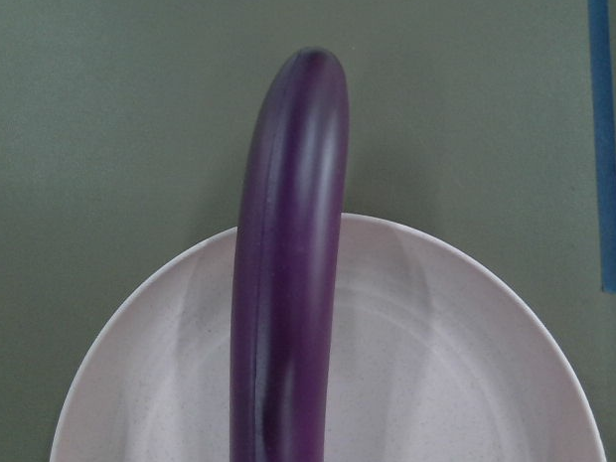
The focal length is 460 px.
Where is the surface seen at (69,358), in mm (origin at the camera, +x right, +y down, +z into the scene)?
(-123, 65, 237)

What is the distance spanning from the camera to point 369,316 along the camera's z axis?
0.721 feet

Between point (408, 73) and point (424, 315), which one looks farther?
point (408, 73)

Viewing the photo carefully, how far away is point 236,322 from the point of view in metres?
0.169

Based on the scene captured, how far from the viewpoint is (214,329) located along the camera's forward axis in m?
0.226

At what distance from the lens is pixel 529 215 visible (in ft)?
0.766

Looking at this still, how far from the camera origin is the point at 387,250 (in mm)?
215

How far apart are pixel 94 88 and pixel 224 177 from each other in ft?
0.319

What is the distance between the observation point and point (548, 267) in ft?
0.743

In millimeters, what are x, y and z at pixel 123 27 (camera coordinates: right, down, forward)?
(-111, -123, 279)

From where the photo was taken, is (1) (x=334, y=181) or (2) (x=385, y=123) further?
(2) (x=385, y=123)

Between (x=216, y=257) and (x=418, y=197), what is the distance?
0.108 metres

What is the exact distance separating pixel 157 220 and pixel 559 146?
21.6 centimetres

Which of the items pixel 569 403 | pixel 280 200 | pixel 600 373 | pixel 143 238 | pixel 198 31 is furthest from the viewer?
pixel 198 31

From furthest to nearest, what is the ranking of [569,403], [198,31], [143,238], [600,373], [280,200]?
[198,31]
[143,238]
[600,373]
[569,403]
[280,200]

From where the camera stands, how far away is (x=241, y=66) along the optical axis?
26.6cm

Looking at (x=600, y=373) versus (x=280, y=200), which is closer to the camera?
(x=280, y=200)

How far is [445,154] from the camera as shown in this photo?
24.4cm

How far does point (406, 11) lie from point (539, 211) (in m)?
0.134

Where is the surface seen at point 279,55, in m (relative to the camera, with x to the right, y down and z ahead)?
(-0.016, -0.101, 0.266)

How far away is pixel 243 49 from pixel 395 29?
0.088 m

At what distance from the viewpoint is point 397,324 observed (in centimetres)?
21.7

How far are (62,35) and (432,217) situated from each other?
245 millimetres
